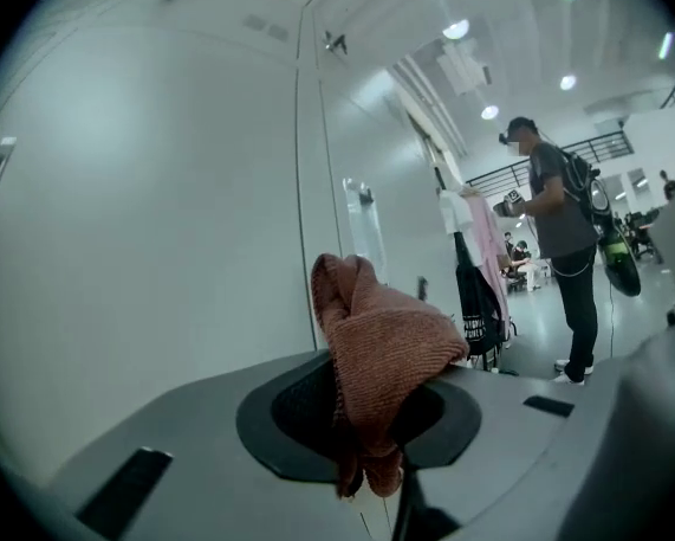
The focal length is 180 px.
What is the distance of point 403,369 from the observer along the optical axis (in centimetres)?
6.9

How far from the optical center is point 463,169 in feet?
14.36

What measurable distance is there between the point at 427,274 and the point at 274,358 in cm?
21.3

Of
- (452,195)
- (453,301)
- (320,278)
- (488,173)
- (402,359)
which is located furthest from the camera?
(488,173)

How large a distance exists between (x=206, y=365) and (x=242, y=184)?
0.10 meters

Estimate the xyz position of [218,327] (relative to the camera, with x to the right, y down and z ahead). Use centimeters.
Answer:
(-5.9, 2.8, 7.8)

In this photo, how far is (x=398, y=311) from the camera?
0.08 meters

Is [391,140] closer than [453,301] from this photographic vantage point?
Yes

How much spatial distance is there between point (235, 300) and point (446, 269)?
1.028 ft

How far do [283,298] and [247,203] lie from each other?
60 mm

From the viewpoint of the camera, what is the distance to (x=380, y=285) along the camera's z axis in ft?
0.34

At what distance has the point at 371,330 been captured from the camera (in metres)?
0.08

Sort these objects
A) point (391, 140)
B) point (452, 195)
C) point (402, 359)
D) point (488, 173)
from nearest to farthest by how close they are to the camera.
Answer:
point (402, 359) < point (391, 140) < point (452, 195) < point (488, 173)

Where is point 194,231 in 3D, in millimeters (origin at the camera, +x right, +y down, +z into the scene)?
(-73, -19, 77)

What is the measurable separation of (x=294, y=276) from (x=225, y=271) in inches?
1.58

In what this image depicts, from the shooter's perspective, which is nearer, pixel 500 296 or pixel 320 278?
pixel 320 278

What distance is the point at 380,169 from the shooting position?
0.645ft

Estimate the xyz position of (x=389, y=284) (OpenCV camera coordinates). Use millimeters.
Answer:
(50, 14, 168)

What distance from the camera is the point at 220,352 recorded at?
0.251ft

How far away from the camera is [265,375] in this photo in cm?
7.2

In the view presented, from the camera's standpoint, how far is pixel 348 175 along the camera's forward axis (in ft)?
0.51

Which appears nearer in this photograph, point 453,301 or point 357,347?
point 357,347

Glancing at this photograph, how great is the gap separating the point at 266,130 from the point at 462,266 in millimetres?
1080
